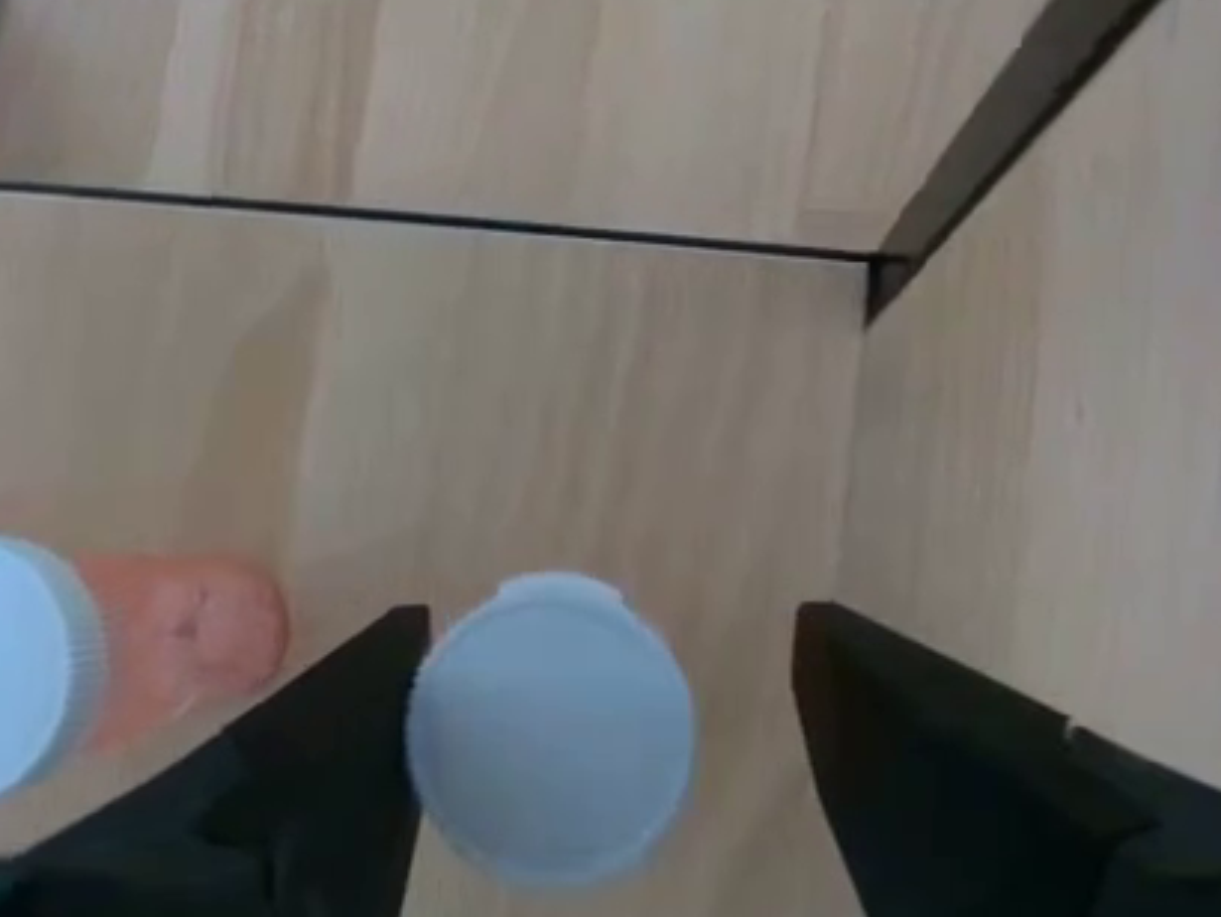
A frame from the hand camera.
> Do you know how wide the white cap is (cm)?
2.4
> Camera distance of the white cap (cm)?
8.0
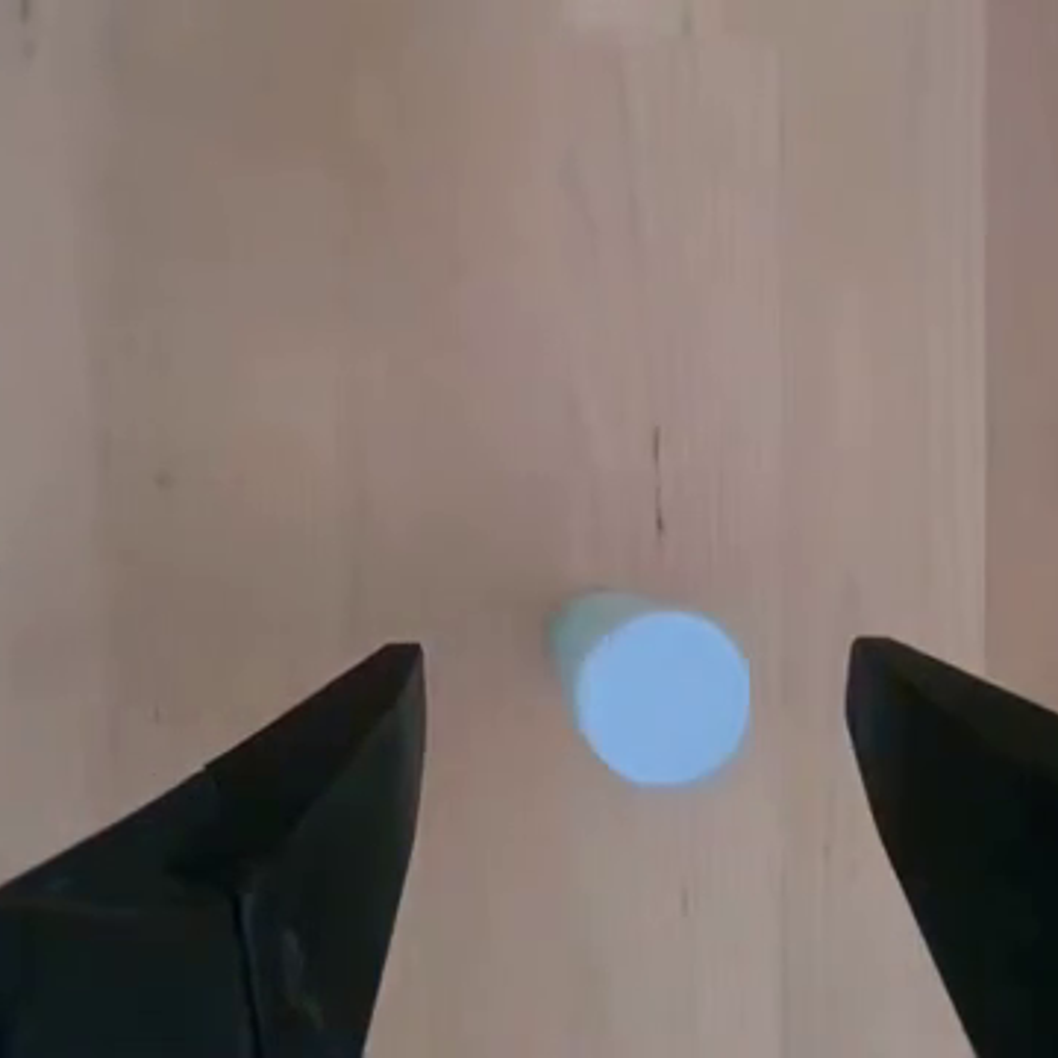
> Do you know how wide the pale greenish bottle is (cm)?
2.7
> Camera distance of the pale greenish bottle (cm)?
14.4
